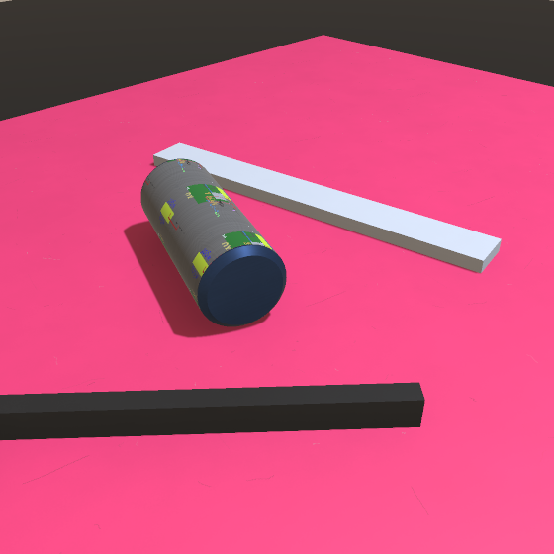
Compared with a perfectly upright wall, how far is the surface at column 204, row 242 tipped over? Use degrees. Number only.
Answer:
56
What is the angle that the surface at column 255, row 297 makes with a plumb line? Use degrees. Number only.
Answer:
0
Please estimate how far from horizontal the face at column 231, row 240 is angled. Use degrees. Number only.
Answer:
5
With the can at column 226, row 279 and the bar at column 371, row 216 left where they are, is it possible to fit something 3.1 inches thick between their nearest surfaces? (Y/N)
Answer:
N
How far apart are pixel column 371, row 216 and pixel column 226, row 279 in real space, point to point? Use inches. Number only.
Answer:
6.2
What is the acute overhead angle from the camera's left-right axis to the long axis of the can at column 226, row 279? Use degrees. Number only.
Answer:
66
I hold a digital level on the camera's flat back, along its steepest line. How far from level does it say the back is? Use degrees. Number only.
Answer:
56
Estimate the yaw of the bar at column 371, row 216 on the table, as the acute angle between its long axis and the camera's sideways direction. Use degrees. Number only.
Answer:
36
